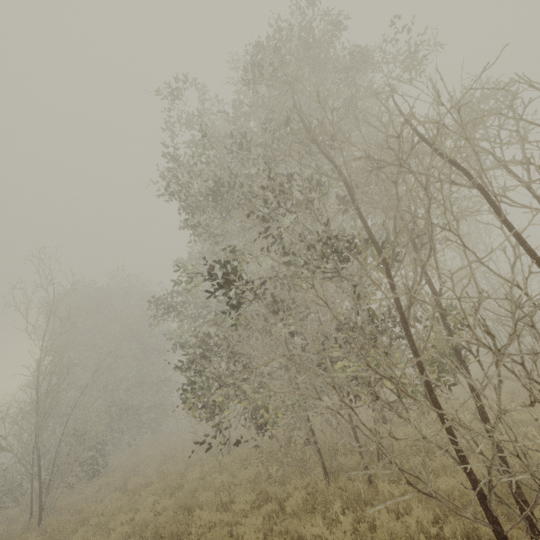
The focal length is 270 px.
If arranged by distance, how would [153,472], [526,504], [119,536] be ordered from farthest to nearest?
[153,472] > [119,536] > [526,504]

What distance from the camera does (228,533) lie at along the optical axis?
21.1 ft

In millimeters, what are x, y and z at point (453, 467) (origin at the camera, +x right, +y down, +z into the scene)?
(4458, 4786, 6559)

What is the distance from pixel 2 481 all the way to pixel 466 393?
1902cm

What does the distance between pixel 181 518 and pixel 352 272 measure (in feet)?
25.6

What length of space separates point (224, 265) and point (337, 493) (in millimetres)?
5790

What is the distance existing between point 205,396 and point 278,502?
11.3 feet

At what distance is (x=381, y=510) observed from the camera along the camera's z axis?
5.14 m

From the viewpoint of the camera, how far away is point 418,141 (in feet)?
15.4

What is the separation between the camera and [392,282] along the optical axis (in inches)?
185

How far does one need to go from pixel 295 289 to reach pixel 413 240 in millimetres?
3467

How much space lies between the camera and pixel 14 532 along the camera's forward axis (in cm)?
997

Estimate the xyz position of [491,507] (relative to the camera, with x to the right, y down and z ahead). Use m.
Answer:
(2.94, 3.15, 3.58)

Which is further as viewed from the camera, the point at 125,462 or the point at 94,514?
the point at 125,462

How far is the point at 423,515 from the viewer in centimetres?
481

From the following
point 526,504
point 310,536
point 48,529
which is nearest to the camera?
point 526,504

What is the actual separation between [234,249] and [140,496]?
11194 mm

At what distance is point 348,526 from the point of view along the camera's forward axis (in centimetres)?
518

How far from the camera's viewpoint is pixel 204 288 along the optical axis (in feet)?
56.2

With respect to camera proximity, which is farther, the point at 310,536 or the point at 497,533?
the point at 310,536

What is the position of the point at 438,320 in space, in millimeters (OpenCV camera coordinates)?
(3658, 1091, 5867)

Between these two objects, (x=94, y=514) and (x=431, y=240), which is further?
(x=94, y=514)

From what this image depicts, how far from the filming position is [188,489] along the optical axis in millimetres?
9195
